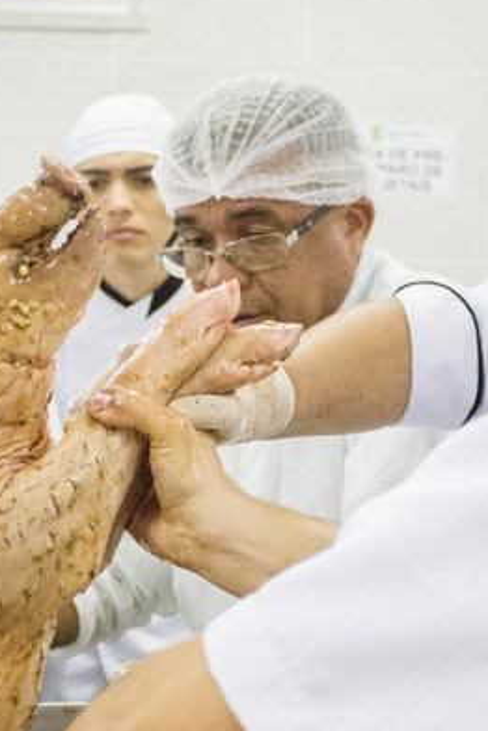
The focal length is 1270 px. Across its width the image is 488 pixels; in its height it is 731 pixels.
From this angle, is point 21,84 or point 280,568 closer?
point 280,568

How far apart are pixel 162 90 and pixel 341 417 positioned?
216 cm

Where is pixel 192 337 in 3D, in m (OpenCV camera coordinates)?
(-0.04, -0.02, 1.06)

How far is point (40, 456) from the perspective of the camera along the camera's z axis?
1027mm

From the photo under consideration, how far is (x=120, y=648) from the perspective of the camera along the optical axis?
7.23 feet

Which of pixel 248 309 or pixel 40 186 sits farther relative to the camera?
pixel 248 309

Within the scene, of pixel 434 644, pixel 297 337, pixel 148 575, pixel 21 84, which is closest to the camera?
pixel 434 644

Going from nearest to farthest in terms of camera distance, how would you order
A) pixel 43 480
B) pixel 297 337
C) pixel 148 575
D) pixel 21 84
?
1. pixel 43 480
2. pixel 297 337
3. pixel 148 575
4. pixel 21 84

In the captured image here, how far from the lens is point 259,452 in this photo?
1.86m

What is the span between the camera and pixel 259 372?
1094mm

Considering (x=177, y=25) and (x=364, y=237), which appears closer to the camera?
(x=364, y=237)

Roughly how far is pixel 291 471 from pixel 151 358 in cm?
81

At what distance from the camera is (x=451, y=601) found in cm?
55

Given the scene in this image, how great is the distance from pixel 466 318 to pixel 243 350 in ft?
1.12

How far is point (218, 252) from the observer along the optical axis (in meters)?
1.79

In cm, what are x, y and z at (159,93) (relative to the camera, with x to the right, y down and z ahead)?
(-22, -68, 326)

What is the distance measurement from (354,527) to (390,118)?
2841mm

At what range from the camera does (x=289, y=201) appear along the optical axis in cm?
184

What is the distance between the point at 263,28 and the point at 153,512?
7.95 feet

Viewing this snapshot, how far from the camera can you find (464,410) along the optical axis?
1.35 metres

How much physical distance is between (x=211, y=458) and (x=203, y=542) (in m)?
0.07

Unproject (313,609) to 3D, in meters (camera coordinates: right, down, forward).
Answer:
(0.03, 0.11, 0.56)

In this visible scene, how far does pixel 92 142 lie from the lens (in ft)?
9.38
